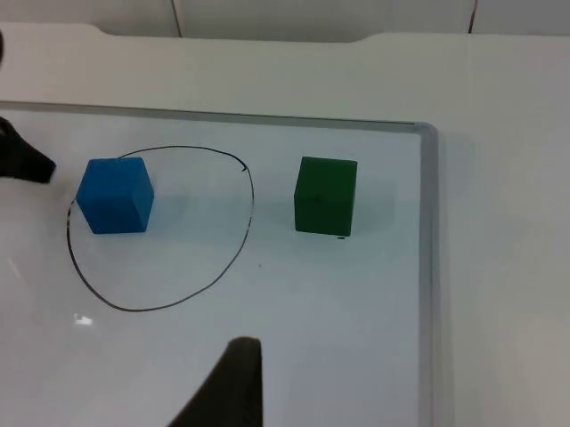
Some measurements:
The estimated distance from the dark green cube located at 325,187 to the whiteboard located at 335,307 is 4.0 inches.
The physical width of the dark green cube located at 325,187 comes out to 1.9 inches.
